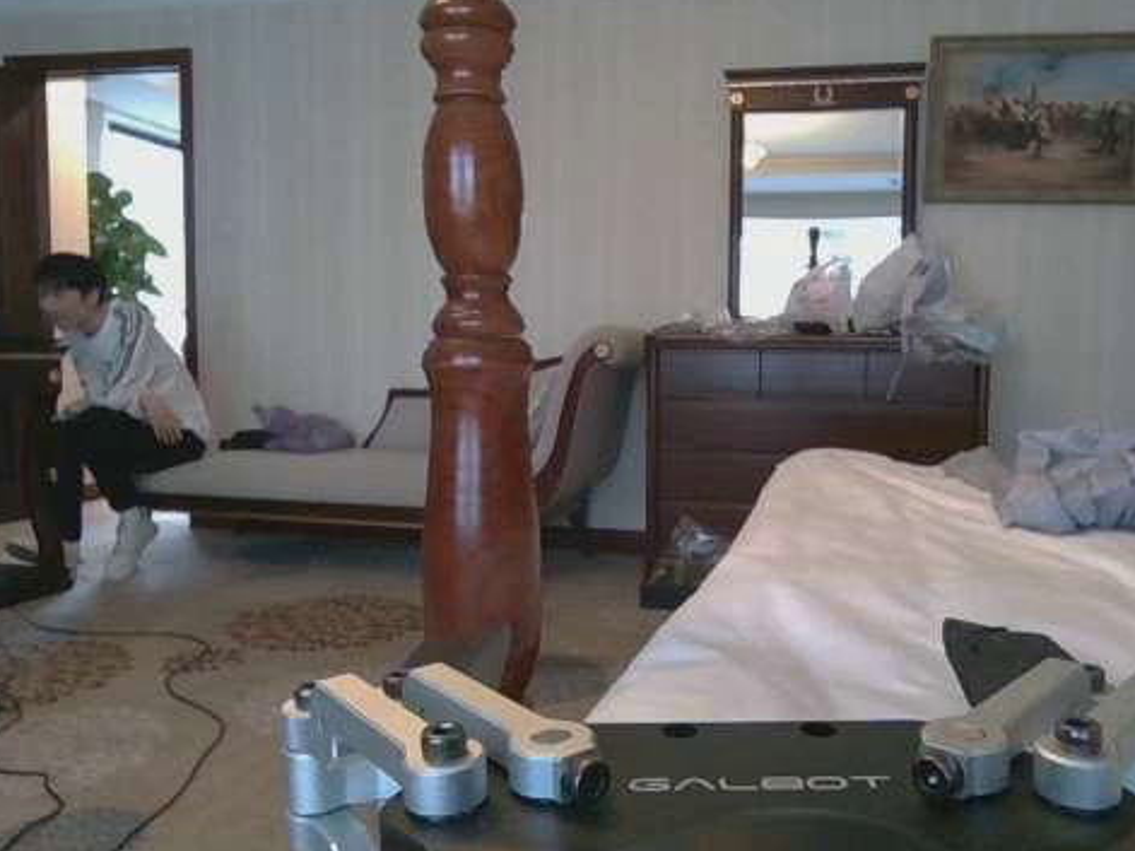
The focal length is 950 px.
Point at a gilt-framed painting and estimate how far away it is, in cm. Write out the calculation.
Location: (1042, 119)
Edge pixels: (1042, 200), (1044, 33)
Size in the image = sqrt((1044 - 1042)**2 + (200 - 33)**2) = 167 px
Physical size ~ 60.6 cm
Distance from the camera = focal length * physical size / size in the image = 950 * 60.6 / 167 = 344.7 cm
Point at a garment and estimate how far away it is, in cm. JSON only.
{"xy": [126, 360], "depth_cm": 332.2}
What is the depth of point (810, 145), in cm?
361.4
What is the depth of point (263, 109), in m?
4.05
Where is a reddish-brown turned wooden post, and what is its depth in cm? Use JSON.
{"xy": [478, 529], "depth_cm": 76.0}
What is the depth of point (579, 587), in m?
3.33
